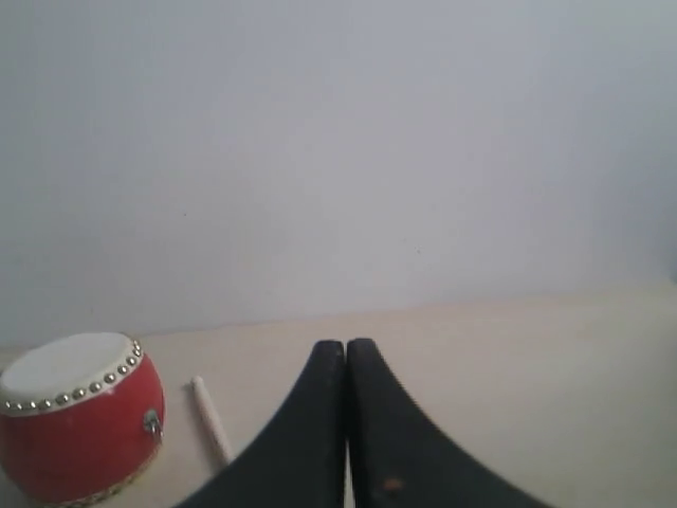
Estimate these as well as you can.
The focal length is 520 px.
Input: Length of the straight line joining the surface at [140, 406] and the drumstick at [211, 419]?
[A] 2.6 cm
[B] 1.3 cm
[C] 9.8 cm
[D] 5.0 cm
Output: C
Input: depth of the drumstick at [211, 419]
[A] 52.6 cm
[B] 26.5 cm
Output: A
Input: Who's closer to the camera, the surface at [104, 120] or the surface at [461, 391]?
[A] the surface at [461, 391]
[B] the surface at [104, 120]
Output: A
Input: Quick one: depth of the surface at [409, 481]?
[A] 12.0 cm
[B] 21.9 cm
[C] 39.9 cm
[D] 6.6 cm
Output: D
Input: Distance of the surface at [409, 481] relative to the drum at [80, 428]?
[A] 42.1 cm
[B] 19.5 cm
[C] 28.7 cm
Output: A
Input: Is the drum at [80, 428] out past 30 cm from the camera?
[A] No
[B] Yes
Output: B
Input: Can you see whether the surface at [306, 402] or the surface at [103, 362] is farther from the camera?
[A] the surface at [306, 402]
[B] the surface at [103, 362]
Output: B
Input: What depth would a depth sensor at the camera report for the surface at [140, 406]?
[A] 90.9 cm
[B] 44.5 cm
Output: B
